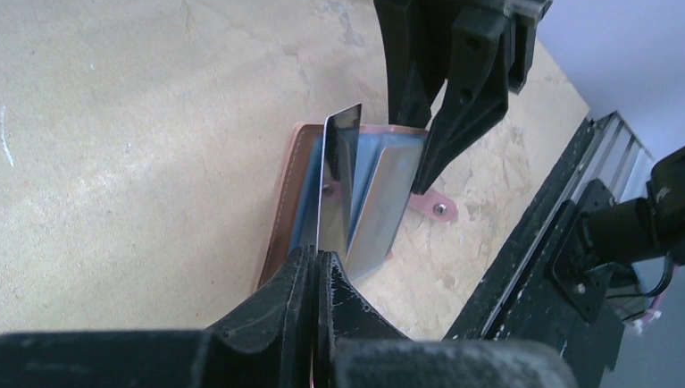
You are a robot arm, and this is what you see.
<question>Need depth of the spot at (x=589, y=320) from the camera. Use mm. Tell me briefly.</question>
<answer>Looks like 375mm.</answer>
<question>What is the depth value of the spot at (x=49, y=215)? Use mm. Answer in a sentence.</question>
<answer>Its depth is about 196mm.</answer>
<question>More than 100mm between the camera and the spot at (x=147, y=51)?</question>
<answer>yes</answer>
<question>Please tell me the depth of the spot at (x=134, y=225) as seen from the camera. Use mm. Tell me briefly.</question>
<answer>Roughly 215mm from the viewpoint.</answer>
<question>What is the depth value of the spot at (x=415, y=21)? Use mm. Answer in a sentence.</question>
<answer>The camera is 203mm from the spot at (x=415, y=21).</answer>
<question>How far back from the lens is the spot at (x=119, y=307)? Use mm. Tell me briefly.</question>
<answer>197mm or so.</answer>
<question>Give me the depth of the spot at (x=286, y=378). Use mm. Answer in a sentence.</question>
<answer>It's 64mm away.</answer>
